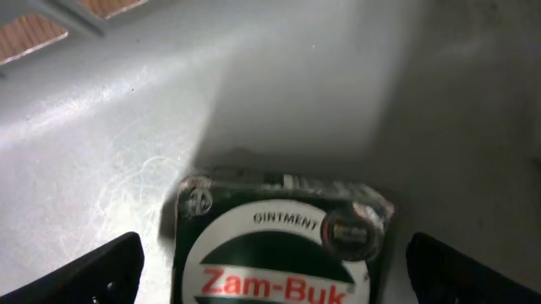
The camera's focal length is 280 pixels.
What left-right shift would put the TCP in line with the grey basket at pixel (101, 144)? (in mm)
65 mm to the left.
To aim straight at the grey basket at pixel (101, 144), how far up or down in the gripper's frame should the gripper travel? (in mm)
29 mm up.
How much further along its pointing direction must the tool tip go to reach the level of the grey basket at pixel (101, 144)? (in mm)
Roughly 24 mm.
